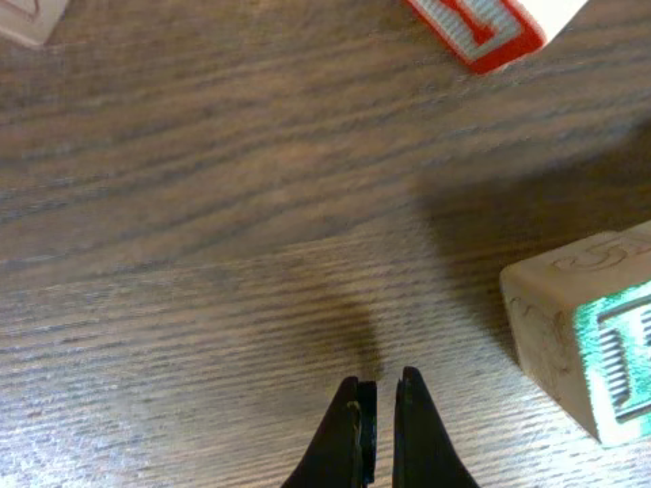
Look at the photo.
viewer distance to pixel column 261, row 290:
102 millimetres.
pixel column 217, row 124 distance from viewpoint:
95 millimetres.
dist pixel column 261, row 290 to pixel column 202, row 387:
27 millimetres.
